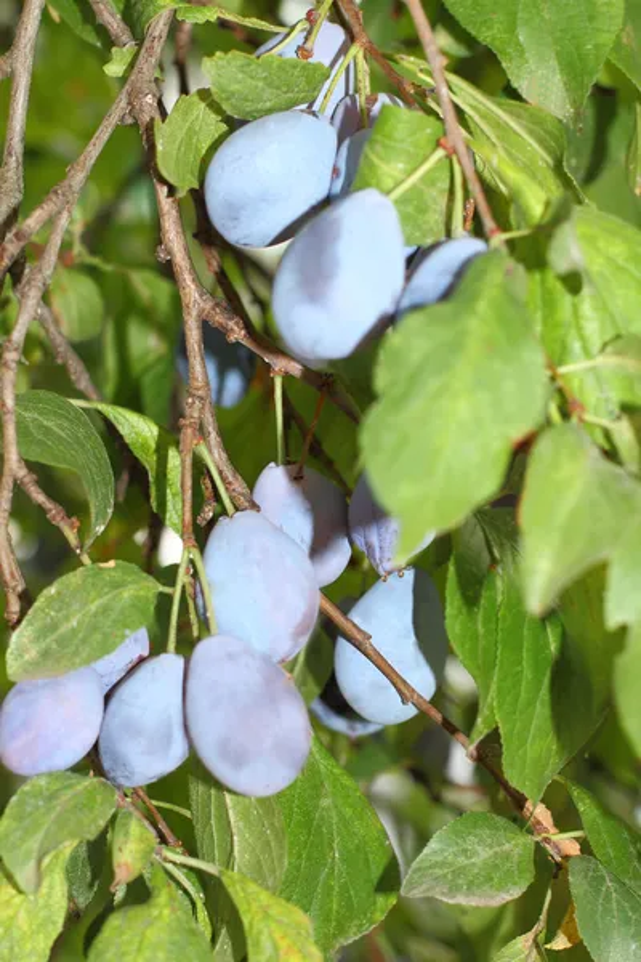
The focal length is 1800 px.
Tell me the distance from the camera to the green leaf at 460,395. Use cm. Leave out the unit.
36.8

dist the plum with bruise mark at 245,717 to the blue plum at 340,278? Use cm. Leave out the unit.
10.7

So how far away from us is the fruit stem at 177,602 in this picture? Use cm. Leave out the unit.
45.5

